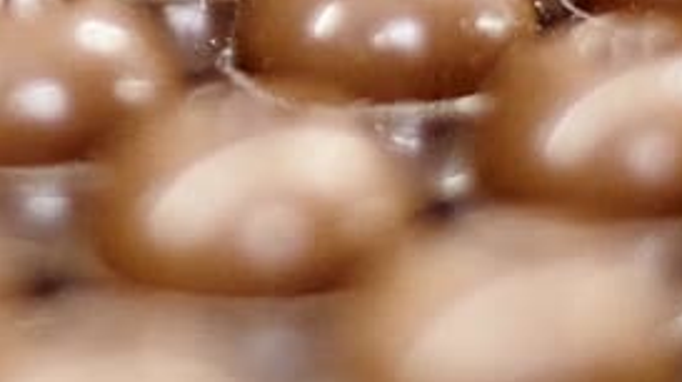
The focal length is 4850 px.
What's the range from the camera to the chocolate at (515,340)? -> 14.9 inches.
